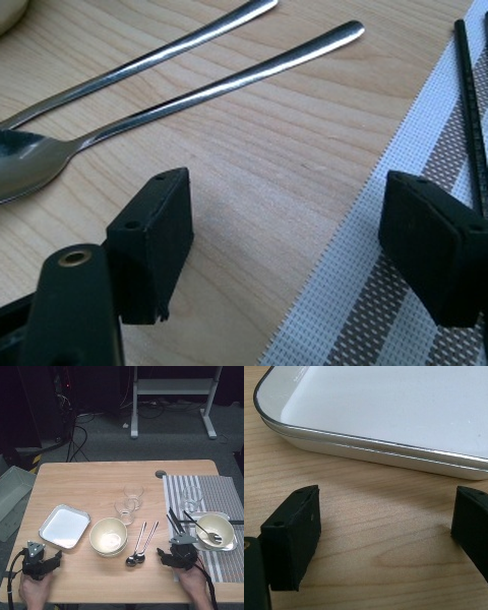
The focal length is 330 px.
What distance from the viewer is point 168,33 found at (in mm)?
154

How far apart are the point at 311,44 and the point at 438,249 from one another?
11.1 cm

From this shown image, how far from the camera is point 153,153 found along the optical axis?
122 mm

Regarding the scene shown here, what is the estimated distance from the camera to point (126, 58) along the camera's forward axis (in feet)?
0.481

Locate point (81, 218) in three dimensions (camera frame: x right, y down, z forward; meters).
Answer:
(-0.053, 0.012, 0.110)

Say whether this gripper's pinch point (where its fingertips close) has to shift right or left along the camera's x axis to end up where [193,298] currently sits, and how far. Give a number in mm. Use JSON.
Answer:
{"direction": "left", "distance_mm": 29}

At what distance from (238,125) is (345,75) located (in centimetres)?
5.3

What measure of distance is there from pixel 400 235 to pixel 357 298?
27mm

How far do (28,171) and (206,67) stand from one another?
0.078 metres

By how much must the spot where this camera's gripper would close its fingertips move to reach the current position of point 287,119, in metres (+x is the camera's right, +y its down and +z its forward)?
(0.003, -0.031, 0.017)

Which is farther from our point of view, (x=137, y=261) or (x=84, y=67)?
(x=84, y=67)

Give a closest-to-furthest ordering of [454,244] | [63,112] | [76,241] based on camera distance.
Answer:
[454,244], [76,241], [63,112]

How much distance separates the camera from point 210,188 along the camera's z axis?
0.115 m

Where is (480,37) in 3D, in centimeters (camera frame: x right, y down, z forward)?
(11.1, -6.8, 14.9)

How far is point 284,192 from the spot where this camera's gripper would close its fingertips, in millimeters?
3

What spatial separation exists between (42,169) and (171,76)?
0.201 feet

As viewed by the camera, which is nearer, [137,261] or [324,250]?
[137,261]

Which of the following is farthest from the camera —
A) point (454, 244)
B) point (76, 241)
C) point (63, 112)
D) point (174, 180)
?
point (63, 112)

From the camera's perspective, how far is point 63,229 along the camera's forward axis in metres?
0.109

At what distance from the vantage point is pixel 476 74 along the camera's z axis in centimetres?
13.8

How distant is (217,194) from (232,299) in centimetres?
3.5

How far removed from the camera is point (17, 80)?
0.464 ft

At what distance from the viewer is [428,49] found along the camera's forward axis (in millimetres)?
147

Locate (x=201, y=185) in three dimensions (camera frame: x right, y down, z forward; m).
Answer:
(-0.014, 0.001, 0.115)

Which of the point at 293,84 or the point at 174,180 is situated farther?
the point at 293,84

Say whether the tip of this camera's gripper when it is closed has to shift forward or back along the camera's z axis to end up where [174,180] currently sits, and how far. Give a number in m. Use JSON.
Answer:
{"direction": "back", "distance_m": 0.028}

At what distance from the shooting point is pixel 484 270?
62 millimetres
